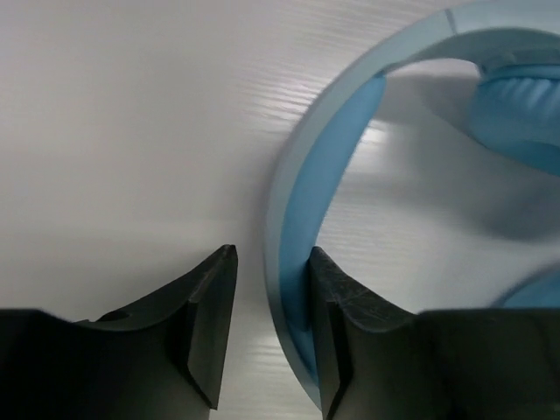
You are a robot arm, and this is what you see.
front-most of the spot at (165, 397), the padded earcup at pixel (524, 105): the spot at (165, 397)
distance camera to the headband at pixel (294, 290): 0.12 m
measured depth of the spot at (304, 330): 0.13 m
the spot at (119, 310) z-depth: 0.08 m
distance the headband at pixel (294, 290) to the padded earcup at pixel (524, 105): 0.10 m
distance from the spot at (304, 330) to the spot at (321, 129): 0.07 m
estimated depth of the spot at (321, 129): 0.11 m
